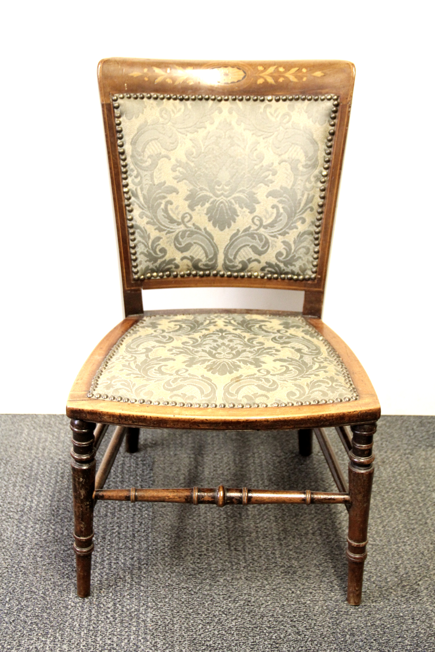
distance the seat cushion located at <222, 362> and the spot at pixel <11, 389>
Give it in m. Digits only.

0.62

distance the spot at pixel <388, 61> and the wooden chair located at <215, 231>
Give it in m. Digits only.

0.41

distance the spot at pixel <17, 540> and the chair back located at <225, 172>
Give it in m. Digits only.

0.66

How far away from the viewer does the wooden chair located at <215, 231> sit, in m? Digits only.

1.39

Report the depth value at the seat cushion located at <222, 362>. Give it in m. Digits only.

1.27

What's the camera-distance offset of the spot at pixel <393, 401> beyond the chair back located at <225, 172>, in m? Digits only.

0.39

Which one is closer to the lens, the spot at pixel <11, 389> or the spot at pixel <388, 61>, in this image?

spot at pixel <388, 61>

